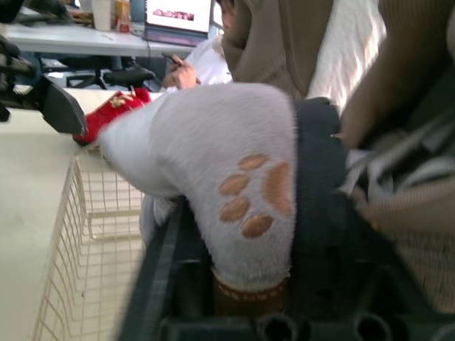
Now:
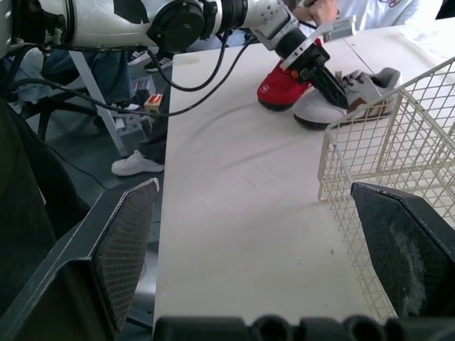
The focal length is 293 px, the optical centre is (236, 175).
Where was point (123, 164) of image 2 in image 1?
out of view
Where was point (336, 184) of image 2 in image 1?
[110, 219]
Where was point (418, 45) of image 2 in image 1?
hidden
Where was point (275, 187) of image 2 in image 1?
[45, 221]
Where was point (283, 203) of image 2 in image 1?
[46, 238]
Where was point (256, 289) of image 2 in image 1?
out of view
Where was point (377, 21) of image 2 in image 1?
hidden
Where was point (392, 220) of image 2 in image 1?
on the gripper
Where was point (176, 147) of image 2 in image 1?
out of view
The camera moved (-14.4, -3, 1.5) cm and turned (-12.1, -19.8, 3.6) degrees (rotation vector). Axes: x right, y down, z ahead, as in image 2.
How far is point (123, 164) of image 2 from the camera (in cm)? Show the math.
Same point in image 1: out of view, so can't triangulate
Depth ≈ 144.5 cm
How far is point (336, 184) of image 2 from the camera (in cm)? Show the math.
Same point in image 1: (110, 219)
Lens distortion: small
With the camera's turn undone = (110, 219) rotated by (12.1, 19.8, -3.6) degrees = (220, 159)
Shift in x = 220 − 336 = -116 px
Pixels from centre = 220 − 236 = -16 px
Depth = (focal length × move right − pixels from centre × move ahead) ÷ shift = (293 × (-14.4) − (-16) × 1.5) ÷ (-116) = (-4219.2 − (-24)) ÷ (-116) = -4195.2 ÷ (-116) = 36.2 cm
